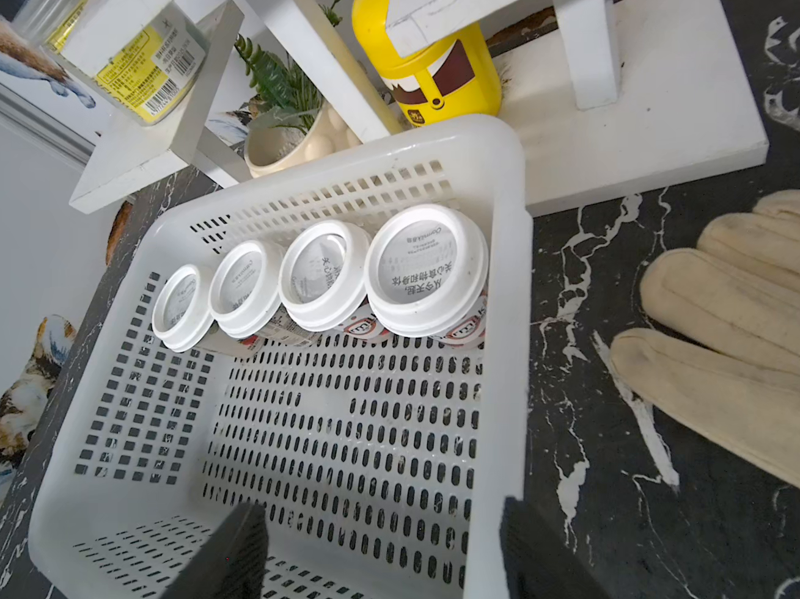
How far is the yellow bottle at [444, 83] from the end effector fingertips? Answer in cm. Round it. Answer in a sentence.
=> The distance separating the yellow bottle at [444, 83] from the fingertips is 26 cm.
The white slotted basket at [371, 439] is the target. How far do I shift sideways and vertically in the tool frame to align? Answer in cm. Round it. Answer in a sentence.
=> To center the white slotted basket at [371, 439] on the tool axis, the gripper moves 1 cm to the left and 13 cm down.
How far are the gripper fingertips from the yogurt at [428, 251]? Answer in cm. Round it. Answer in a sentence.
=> Right now, the yogurt at [428, 251] is 16 cm from the gripper tips.
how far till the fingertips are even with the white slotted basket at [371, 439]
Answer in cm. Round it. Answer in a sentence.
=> Moving straight along its axis, the tool tip reaches the level of the white slotted basket at [371, 439] after 15 cm.
